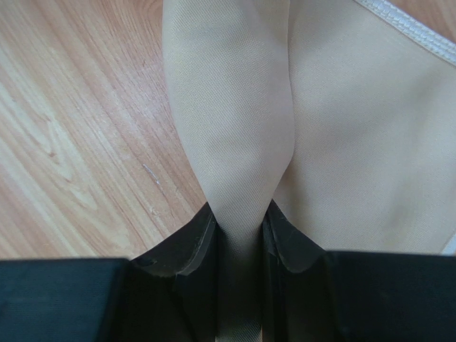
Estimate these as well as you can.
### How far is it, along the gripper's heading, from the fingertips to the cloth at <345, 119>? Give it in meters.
Roughly 0.029 meters ahead of the tips.

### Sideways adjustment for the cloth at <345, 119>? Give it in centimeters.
For the cloth at <345, 119>: 5.1 centimeters right.

